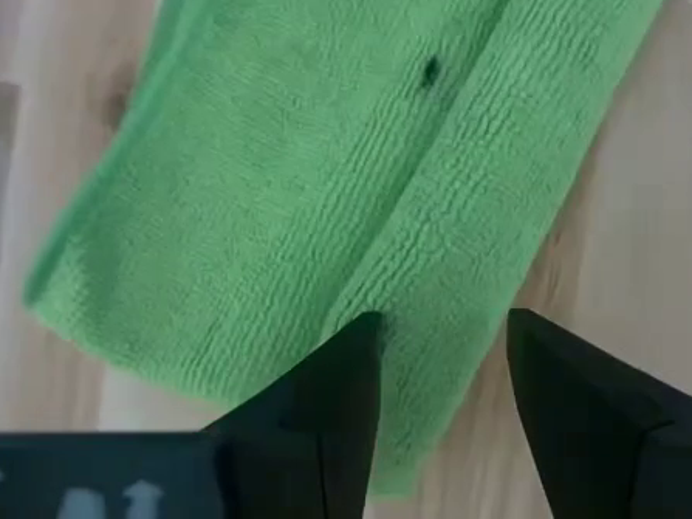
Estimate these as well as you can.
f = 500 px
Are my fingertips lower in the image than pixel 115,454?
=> No.
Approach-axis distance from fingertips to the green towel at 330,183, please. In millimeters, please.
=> About 26 millimeters, forward only.
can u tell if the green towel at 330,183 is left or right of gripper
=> I'm going with left.
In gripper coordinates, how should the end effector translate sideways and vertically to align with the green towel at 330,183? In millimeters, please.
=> Go 26 millimeters to the left and 27 millimeters up.
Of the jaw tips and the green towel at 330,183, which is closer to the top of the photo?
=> The green towel at 330,183 is closer to the top edge than the jaw tips.
